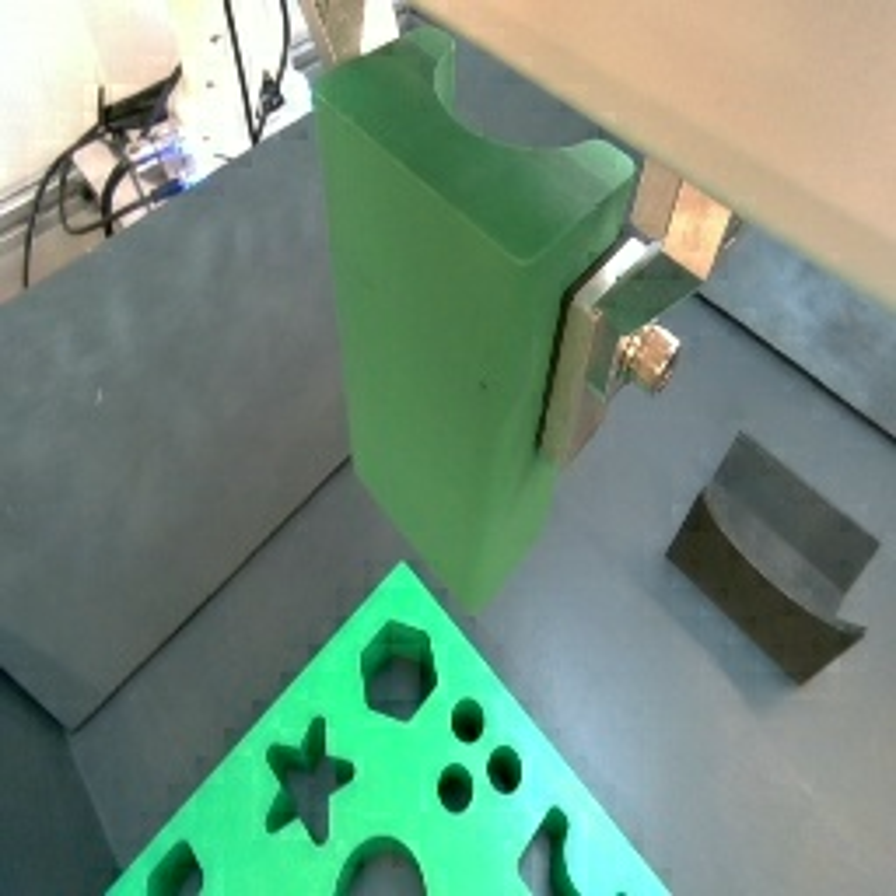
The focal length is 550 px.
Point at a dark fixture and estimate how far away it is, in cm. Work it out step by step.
Location: (782, 551)
Edge pixels: (730, 617), (828, 503)
Apparent span = √((828 - 730)² + (617 - 503)²) = 150 px
Actual span ≈ 11.4 cm
Depth = focal length · actual span / apparent span = 550 · 11.4 / 150 = 41.8 cm
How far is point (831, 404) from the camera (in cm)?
53.3
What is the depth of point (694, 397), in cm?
53.7
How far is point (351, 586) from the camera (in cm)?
44.4
